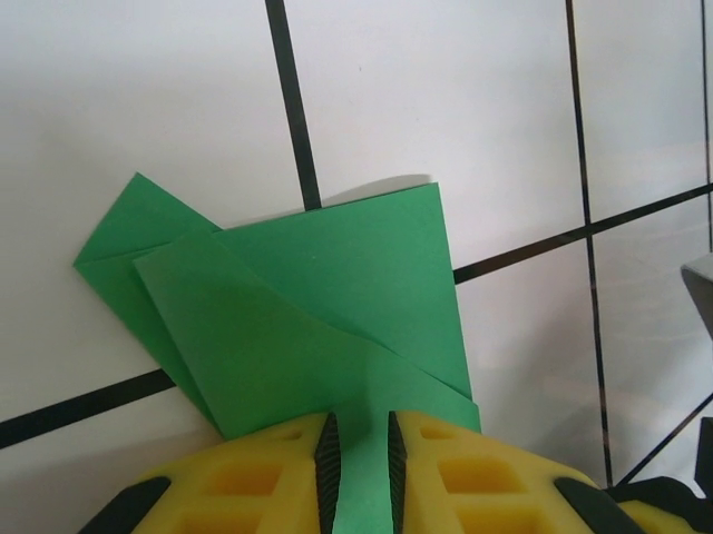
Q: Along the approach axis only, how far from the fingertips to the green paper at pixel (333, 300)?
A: Looks like 0.4 in.
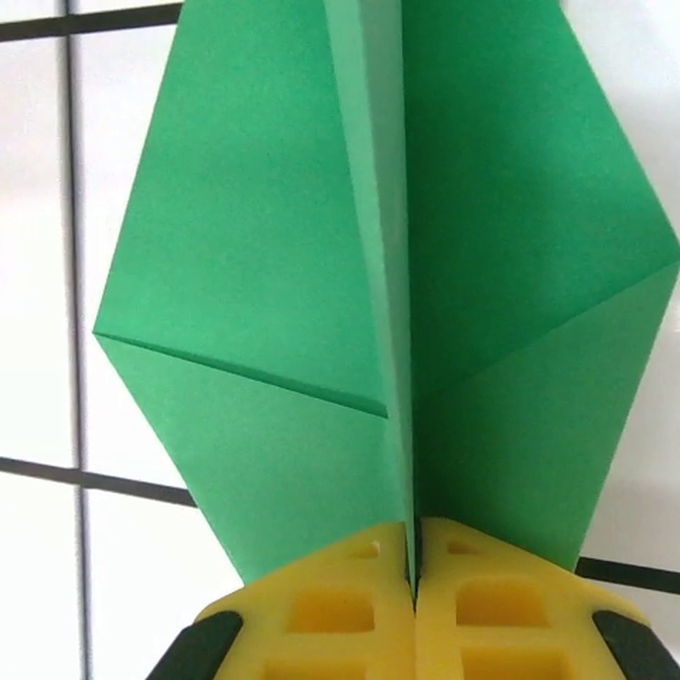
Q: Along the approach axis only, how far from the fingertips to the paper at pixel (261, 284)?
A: Looks like 0.9 in.
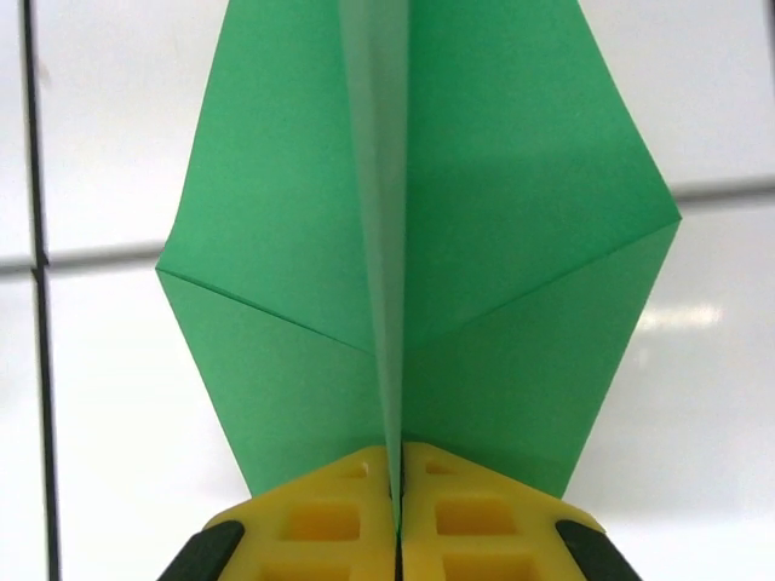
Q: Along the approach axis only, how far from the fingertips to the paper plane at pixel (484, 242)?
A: Looks like 0.6 in.
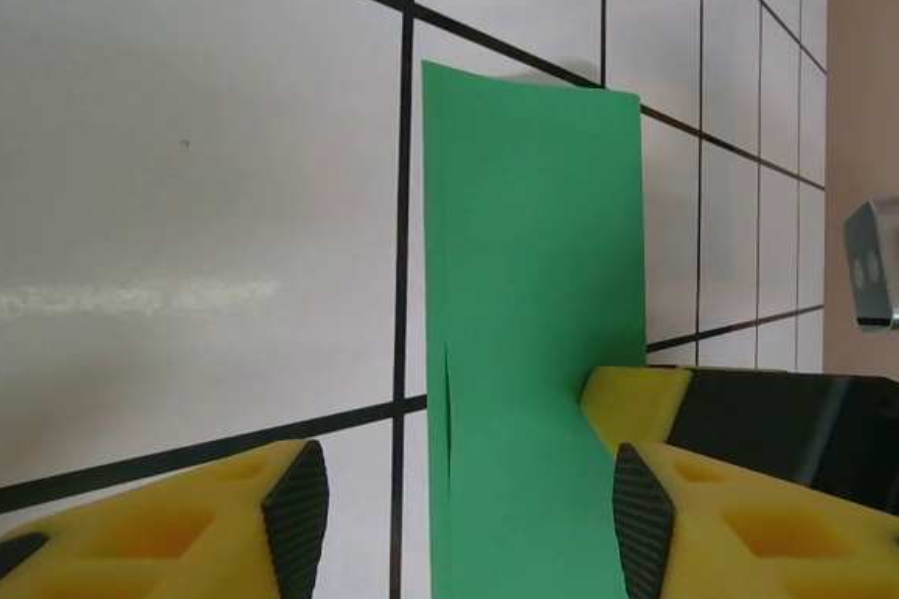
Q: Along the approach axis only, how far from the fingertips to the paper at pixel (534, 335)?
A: Looks like 3.6 in.
